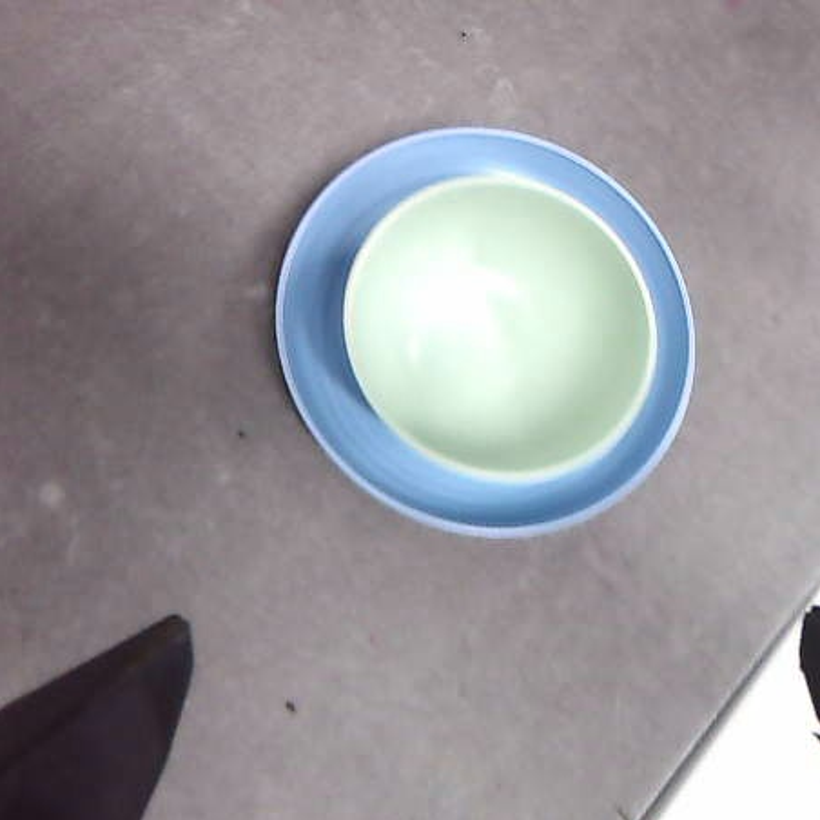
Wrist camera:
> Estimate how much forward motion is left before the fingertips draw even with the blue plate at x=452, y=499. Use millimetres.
241
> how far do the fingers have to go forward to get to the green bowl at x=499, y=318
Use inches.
11.6
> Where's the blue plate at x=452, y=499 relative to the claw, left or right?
left
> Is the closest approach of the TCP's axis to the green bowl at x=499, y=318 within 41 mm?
Yes
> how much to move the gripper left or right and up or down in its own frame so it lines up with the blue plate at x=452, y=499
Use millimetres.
left: 23 / down: 90
